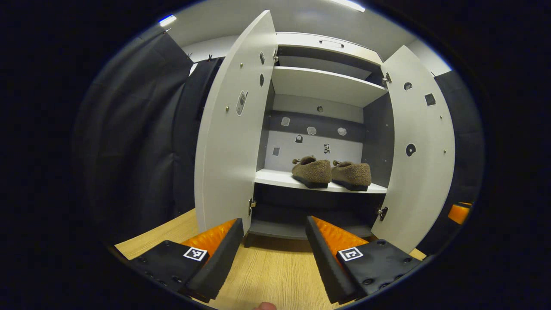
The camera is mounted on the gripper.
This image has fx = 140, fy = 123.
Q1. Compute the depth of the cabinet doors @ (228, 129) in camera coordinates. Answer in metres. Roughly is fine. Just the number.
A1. 0.20

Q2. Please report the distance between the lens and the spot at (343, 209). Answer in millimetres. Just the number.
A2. 648

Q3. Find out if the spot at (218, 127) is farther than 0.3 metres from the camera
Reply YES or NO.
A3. NO

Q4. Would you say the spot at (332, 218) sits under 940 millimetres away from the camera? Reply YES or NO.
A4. YES

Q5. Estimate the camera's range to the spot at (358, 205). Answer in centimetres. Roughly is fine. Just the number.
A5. 56

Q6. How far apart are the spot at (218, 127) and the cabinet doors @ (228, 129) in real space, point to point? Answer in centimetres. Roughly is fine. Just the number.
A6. 3

